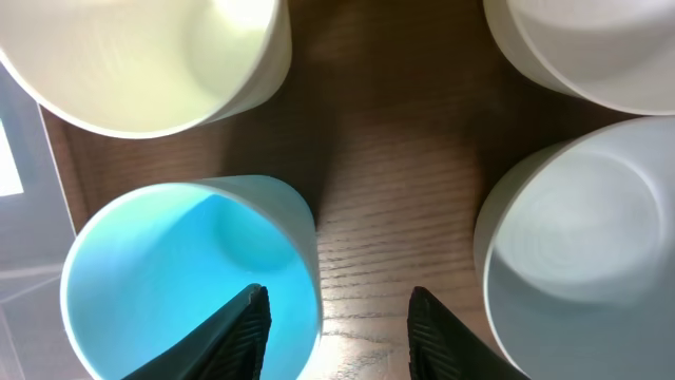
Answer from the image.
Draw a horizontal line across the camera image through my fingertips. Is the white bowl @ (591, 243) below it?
No
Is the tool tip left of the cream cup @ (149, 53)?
No
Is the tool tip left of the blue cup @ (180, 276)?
No
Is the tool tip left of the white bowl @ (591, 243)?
Yes
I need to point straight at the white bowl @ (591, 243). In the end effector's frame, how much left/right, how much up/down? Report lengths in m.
0.129 metres to the right, then 0.025 metres down
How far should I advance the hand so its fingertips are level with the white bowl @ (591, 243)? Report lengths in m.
0.073 metres
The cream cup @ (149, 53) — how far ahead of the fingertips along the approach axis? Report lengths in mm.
75 millimetres
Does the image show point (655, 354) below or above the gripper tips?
Below
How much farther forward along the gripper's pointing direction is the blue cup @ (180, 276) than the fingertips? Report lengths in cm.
4.1 centimetres
